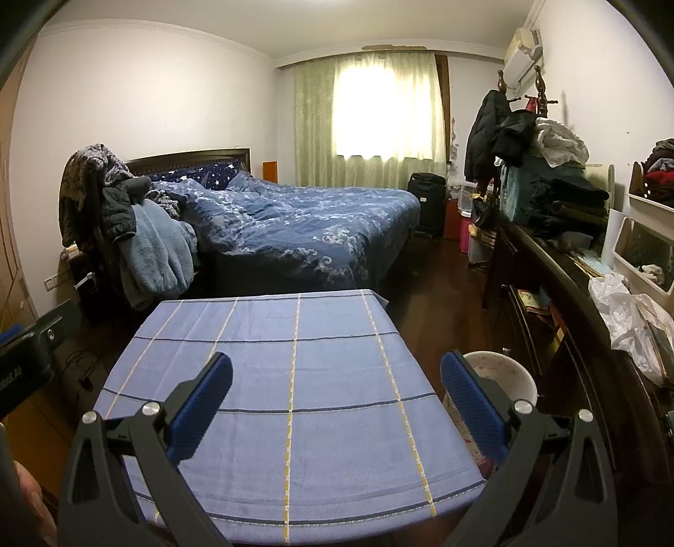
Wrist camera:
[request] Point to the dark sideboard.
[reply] <560, 295>
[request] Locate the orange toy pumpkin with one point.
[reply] No orange toy pumpkin in view
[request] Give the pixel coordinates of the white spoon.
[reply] Not in frame
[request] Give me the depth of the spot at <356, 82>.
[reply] About 2.711 meters
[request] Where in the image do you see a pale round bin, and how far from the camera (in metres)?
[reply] <512, 381>, 0.491 meters
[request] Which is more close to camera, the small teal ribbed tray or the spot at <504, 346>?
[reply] Small teal ribbed tray not found
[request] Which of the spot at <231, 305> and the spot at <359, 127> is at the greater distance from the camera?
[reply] The spot at <359, 127>
